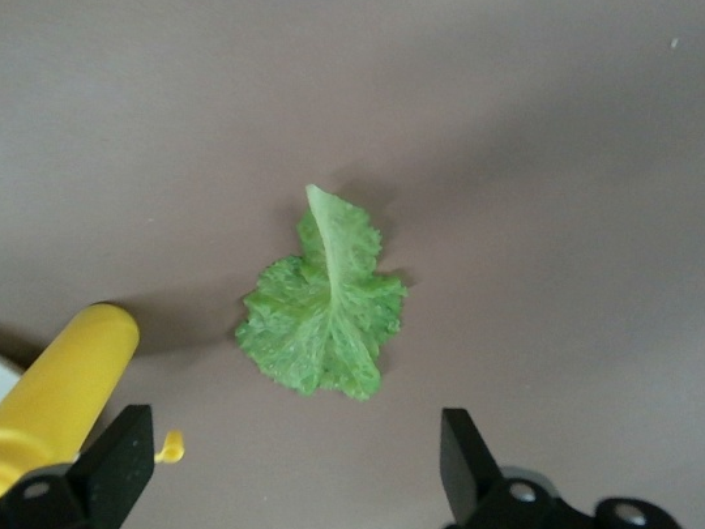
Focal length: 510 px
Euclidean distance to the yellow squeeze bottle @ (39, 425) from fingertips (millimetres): 152
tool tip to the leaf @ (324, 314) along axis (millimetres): 188
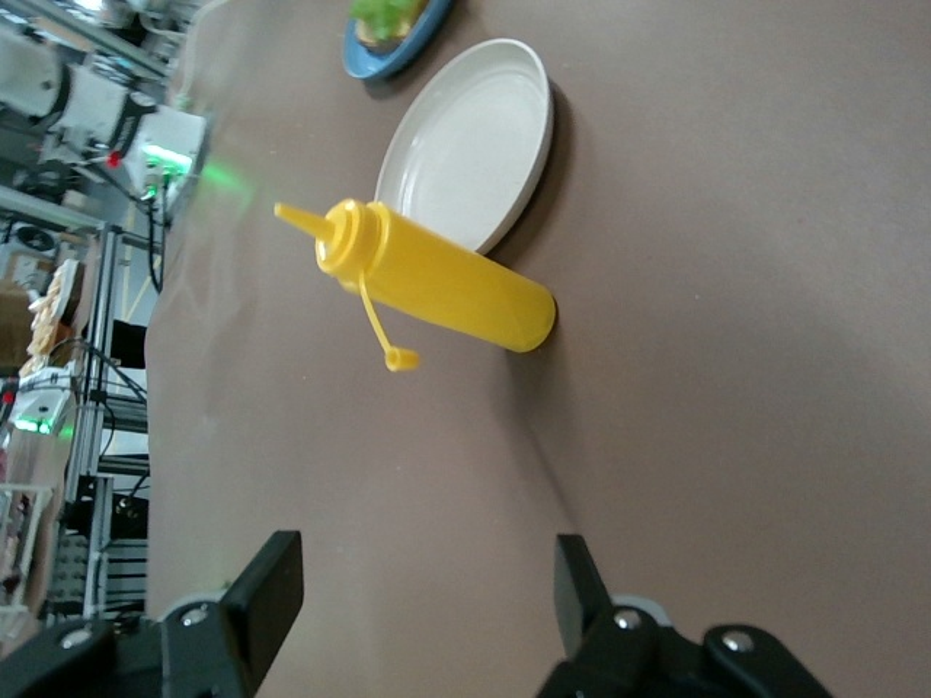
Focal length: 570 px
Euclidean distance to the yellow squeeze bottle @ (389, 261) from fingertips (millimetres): 149
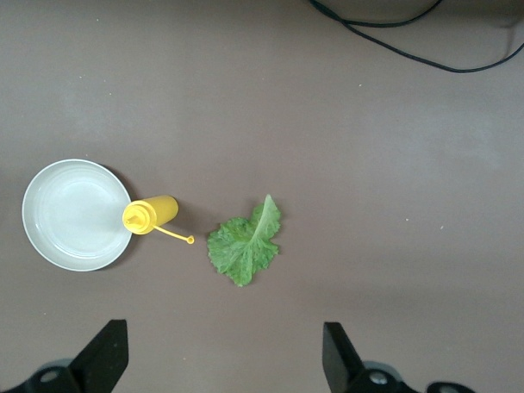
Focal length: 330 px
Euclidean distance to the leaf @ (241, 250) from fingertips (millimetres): 428
